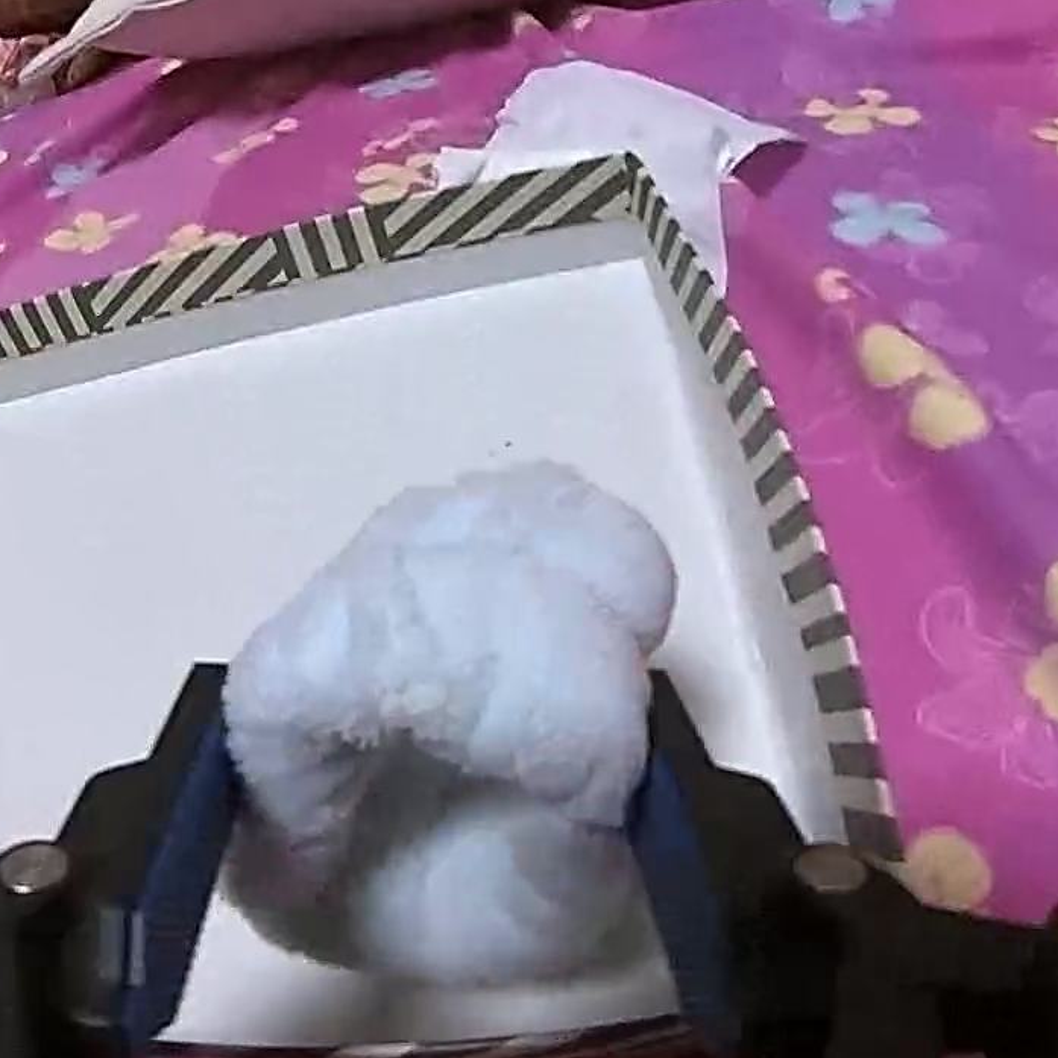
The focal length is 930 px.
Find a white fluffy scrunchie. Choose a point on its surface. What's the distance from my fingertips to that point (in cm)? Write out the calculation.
Where the fingertips would meet: at (426, 705), depth: about 12.9 cm
White fluffy scrunchie: at (440, 717), depth: about 10.0 cm
Ahead = object depth - fingertip depth = 10.0 - 12.9 = -2.9 cm
Right of the fingertips: about 0.1 cm
Down from the fingertips: about -0.7 cm
Straight-line distance = sqrt(ahead^2 + right^2 + down^2) = sqrt((-2.9)^2 + 0.1^2 + (-0.7)^2) = 3.0 cm
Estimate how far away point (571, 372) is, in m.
0.25
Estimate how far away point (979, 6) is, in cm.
33.1
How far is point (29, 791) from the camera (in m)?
0.19
